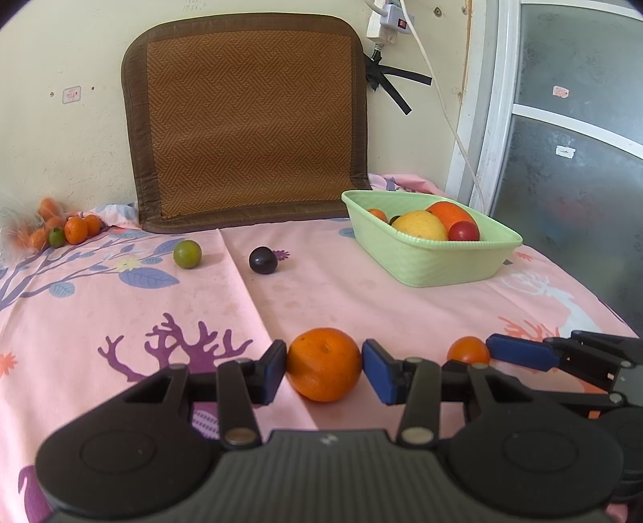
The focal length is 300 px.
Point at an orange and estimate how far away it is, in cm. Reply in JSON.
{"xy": [324, 372], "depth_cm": 13.1}
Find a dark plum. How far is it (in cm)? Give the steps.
Position in the image: (262, 260)
Opposite edges: (248, 260), (277, 260)
Size in pixels = 277 − 248 = 29 px
Actual size ≈ 2.6 cm
Distance = focal length × actual size ÷ size in pixels = 300 × 2.6 ÷ 29 = 26.9 cm
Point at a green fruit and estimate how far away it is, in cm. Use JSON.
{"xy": [187, 254], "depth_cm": 24.9}
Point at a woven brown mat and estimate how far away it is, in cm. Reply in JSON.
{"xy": [249, 121], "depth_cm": 38.7}
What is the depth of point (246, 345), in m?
0.183
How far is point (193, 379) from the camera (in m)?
0.090
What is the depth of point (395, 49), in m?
0.424
